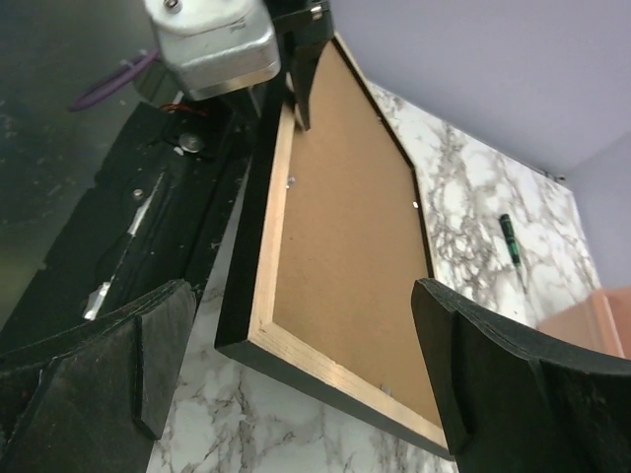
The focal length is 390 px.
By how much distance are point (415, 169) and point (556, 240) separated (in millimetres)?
370

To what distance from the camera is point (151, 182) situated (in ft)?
1.460

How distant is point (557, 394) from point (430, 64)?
79.6 centimetres

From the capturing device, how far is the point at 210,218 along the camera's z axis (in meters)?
0.463

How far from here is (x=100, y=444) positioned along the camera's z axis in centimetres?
8.5

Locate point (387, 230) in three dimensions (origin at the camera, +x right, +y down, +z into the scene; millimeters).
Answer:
(75, -9, 415)

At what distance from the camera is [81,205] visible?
401mm

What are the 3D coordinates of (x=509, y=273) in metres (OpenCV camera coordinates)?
(0.321, 0.059, 0.647)

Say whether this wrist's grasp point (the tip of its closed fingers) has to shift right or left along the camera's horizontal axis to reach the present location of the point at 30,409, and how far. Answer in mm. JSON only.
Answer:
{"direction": "left", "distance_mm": 43}

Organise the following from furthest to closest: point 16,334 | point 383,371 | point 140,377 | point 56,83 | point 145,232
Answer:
point 56,83 → point 145,232 → point 16,334 → point 383,371 → point 140,377

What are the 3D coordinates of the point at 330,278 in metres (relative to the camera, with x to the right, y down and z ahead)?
(0.009, 0.028, 0.272)

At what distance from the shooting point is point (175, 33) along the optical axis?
0.134 metres

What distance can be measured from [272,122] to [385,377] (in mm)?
209

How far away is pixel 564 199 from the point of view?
0.850 metres

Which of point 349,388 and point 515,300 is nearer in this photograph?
point 349,388

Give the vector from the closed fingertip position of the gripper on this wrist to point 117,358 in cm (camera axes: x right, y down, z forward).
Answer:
(-4.2, 0.9, -5.6)

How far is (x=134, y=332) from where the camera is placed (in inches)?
3.98

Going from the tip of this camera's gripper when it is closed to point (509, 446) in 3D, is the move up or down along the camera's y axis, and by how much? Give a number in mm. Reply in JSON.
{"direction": "down", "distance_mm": 22}

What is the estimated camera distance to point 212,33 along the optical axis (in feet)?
0.439

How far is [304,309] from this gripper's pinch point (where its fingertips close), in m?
0.086

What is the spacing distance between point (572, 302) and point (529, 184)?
0.261 metres

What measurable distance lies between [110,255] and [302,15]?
313 mm

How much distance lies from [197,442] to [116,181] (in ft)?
0.935

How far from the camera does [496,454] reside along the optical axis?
0.271ft

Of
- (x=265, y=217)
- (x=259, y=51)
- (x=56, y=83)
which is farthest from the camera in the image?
(x=56, y=83)

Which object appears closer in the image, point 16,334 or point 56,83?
point 16,334

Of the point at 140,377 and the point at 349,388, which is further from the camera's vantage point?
the point at 349,388
